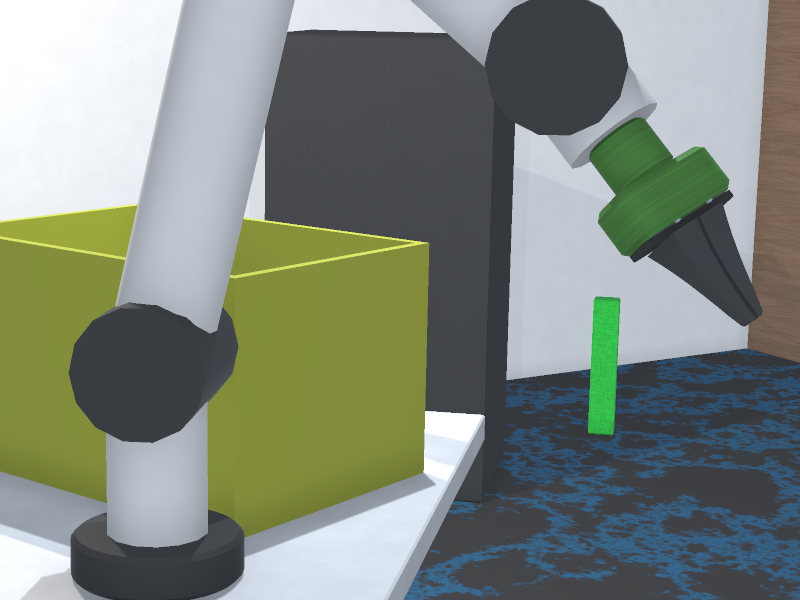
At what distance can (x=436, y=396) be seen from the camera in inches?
143.60

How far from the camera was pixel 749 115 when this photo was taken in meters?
5.173

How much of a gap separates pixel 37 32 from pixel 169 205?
2873 millimetres

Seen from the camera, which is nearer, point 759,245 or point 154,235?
point 154,235

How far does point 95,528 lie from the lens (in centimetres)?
126.7

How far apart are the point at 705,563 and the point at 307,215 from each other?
1137mm

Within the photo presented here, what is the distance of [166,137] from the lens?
46.26 inches

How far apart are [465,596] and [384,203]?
92.4cm

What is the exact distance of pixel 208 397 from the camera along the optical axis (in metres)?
1.213

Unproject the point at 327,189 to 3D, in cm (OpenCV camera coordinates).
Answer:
(-16.0, -24.3, 360.7)

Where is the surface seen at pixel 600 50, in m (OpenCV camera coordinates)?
(0.142, -0.176, 1.158)

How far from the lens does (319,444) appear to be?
1421mm

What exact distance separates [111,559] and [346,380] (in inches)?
12.18

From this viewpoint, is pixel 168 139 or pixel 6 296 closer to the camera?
pixel 168 139

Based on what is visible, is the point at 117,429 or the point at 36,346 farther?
the point at 36,346

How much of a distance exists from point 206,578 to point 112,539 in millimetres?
82

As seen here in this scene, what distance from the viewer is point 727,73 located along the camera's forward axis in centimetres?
509.3

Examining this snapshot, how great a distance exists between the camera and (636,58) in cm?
489.1

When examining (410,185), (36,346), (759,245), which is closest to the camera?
(36,346)

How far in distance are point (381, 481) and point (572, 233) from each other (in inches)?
135.27

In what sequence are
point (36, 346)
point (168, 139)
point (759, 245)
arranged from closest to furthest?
1. point (168, 139)
2. point (36, 346)
3. point (759, 245)

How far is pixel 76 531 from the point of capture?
1259 millimetres

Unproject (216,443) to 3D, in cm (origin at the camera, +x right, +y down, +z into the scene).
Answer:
(-15.1, 11.8, 134.6)
